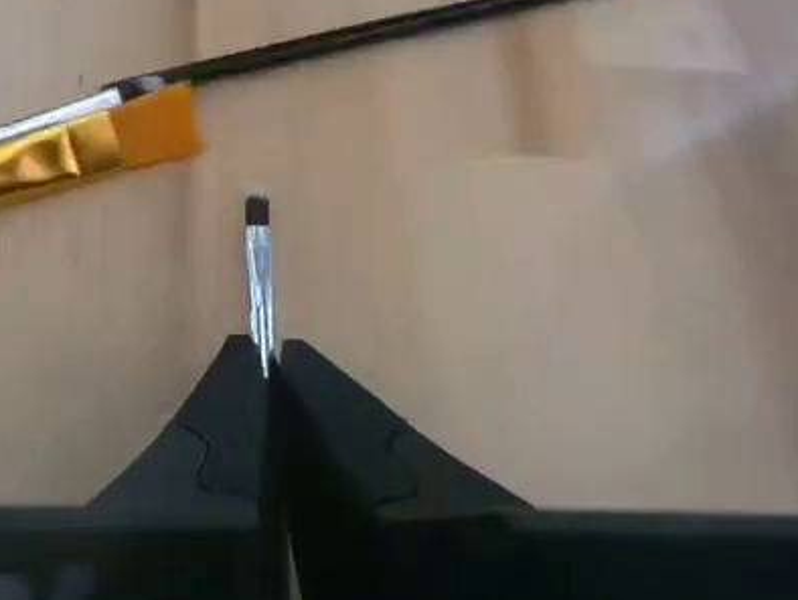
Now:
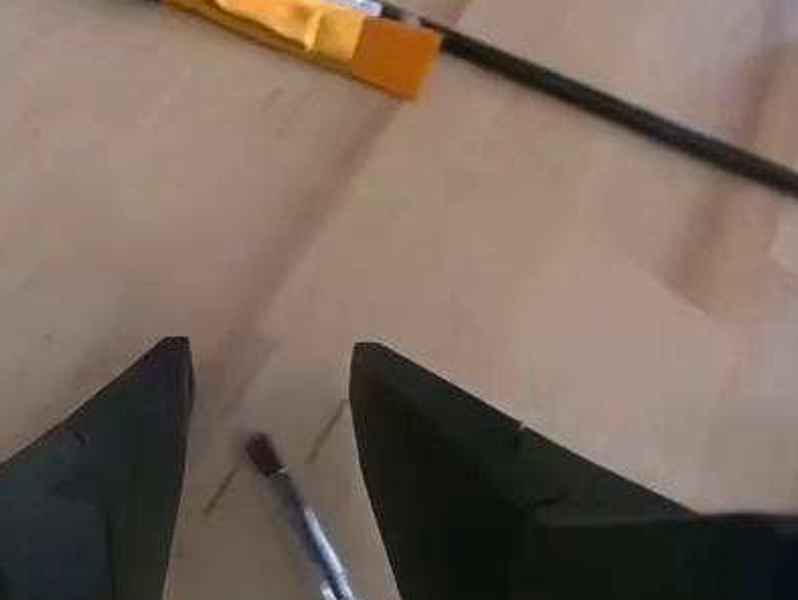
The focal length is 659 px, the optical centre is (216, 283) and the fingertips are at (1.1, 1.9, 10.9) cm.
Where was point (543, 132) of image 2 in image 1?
[334, 94]
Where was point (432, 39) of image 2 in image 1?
[182, 90]
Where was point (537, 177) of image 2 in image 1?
[355, 138]
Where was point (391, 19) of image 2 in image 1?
[135, 97]
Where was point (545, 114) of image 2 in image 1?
[325, 75]
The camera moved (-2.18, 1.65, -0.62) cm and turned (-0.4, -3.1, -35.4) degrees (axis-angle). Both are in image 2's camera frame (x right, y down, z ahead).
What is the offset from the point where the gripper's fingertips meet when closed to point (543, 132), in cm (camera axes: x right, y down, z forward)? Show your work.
In image 1: (334, 94)
Lens distortion: small
Corrected for the turn = (334, 94) rotated by (0.4, 3.1, 35.4) degrees = (460, 202)
Disparity in x = 460 - 543 = -83 px
Pixels from centre = 460 - 216 = 244 px
Depth = (focal length × move right - pixels from centre × move ahead) / disparity = (659 × (-2.18) - 244 × (-0.62)) / (-83) = (-1436.62 - (-151.28)) / (-83) = -1285.34 / (-83) = 15.5 cm
Right of the camera = (x - centre x) × depth / focal length = (543 - 216) × 15.5 / 659 = 7.7 cm
Down from the camera = (y - centre y) × depth / focal length = (132 - 283) × 15.5 / 659 = -3.6 cm
From the fingertips = (right, down, depth) - fingertips = (7.7, -3.6, 15.5) - (1.1, 1.9, 10.9) = (6.6, -5.5, 4.6) cm
Would the fingertips close on that exact spot? no
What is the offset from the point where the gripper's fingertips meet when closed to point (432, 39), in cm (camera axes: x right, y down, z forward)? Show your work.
In image 1: (182, 90)
Lens distortion: small
Corrected for the turn = (182, 90) rotated by (0.4, 3.1, 35.4) degrees = (335, 111)
Disparity in x = 335 - 432 = -97 px
Pixels from centre = 335 - 216 = 119 px
Depth = (focal length × move right - pixels from centre × move ahead) / disparity = (659 × (-2.18) - 119 × (-0.62)) / (-97) = (-1436.62 - (-73.78)) / (-97) = -1362.84 / (-97) = 14.0 cm
Right of the camera = (x - centre x) × depth / focal length = (432 - 216) × 14.0 / 659 = 4.6 cm
Down from the camera = (y - centre y) × depth / focal length = (39 - 283) × 14.0 / 659 = -5.2 cm
From the fingertips = (right, down, depth) - fingertips = (4.6, -5.2, 14.0) - (1.1, 1.9, 10.9) = (3.5, -7.1, 3.1) cm
Would the fingertips close on that exact spot? no
